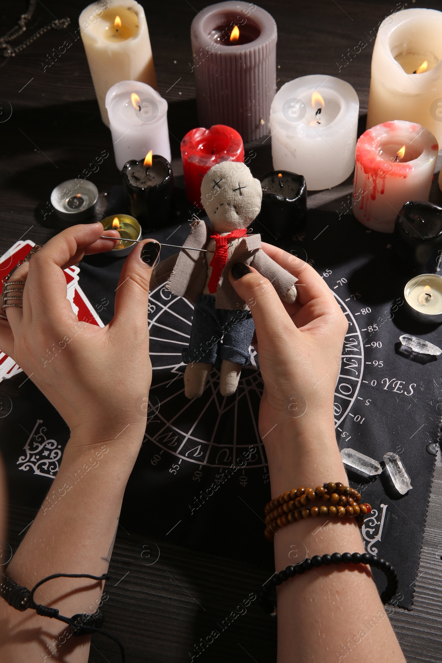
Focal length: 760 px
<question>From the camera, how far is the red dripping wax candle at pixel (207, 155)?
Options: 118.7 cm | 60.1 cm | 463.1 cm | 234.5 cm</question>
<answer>60.1 cm</answer>
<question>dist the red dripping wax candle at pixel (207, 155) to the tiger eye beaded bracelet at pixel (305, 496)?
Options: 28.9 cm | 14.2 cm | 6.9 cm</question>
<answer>28.9 cm</answer>
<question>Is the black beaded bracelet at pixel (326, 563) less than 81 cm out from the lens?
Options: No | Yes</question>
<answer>Yes</answer>
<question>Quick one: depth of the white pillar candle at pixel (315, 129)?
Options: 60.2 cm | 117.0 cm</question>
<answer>60.2 cm</answer>
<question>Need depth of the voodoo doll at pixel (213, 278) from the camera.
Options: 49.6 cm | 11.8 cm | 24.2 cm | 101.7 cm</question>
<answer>49.6 cm</answer>
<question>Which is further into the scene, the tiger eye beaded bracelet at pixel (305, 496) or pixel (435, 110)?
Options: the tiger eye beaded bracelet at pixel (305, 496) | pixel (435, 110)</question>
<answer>pixel (435, 110)</answer>
